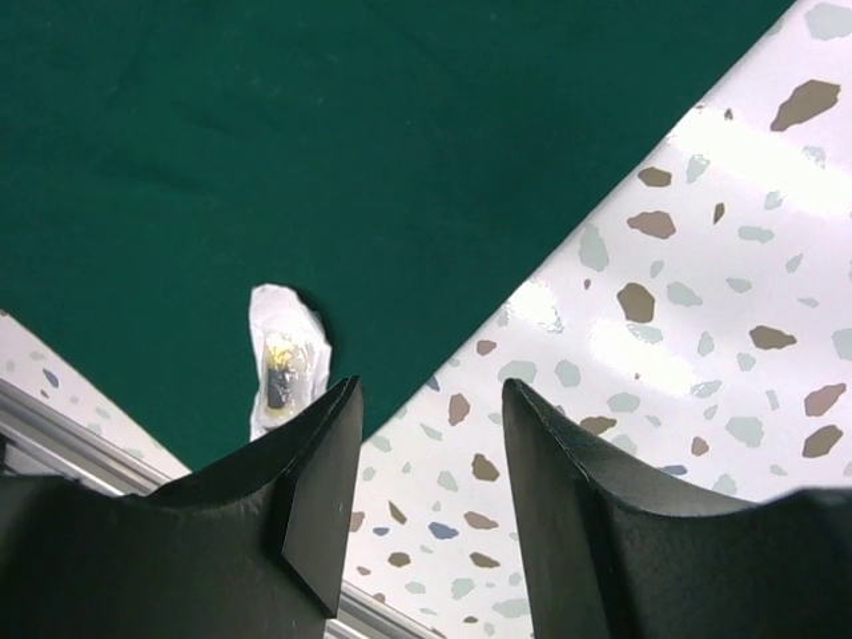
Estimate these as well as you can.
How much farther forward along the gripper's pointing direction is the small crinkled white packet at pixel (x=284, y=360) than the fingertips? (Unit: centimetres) 9.6 cm
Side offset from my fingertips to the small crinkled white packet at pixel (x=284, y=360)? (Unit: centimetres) left: 8.6 cm
